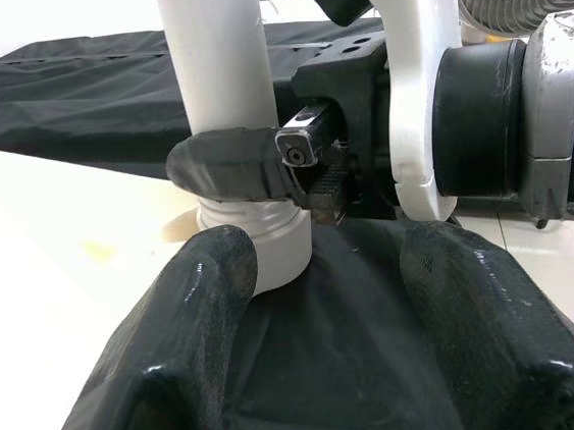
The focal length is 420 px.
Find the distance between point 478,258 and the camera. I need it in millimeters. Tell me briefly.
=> Maybe 69mm.
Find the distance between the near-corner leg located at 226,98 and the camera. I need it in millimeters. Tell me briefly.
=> Maybe 172mm.
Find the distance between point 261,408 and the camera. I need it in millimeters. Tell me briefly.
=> Maybe 155mm.
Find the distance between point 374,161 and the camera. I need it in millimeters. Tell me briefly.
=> Maybe 116mm.
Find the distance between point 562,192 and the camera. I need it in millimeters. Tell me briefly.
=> Maybe 97mm.
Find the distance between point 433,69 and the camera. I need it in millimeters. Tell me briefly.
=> Maybe 100mm.
